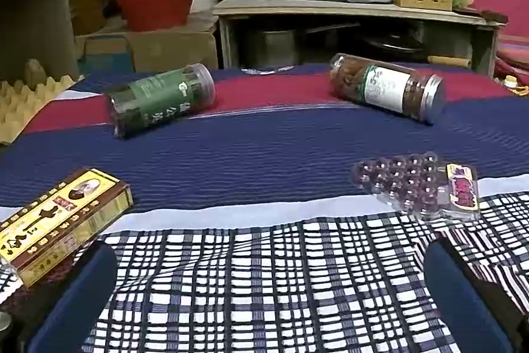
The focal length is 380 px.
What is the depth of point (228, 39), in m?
0.921
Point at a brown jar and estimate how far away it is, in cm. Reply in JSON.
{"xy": [387, 88], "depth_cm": 42.6}
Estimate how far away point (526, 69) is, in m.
1.283
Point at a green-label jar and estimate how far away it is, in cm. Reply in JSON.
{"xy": [160, 100], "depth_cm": 41.9}
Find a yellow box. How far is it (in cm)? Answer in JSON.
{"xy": [62, 223], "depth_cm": 24.7}
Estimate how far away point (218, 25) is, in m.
0.901
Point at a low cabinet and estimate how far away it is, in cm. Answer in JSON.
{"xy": [353, 26], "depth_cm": 101.0}
